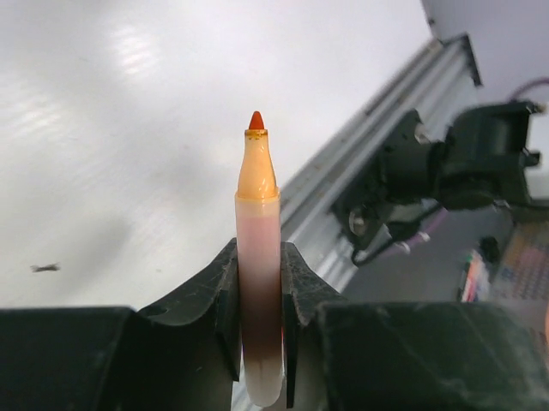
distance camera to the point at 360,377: 0.030 meters
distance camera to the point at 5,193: 0.177 meters
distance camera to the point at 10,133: 0.178 meters
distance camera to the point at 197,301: 0.081 meters
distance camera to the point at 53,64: 0.190 meters
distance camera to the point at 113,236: 0.211 meters
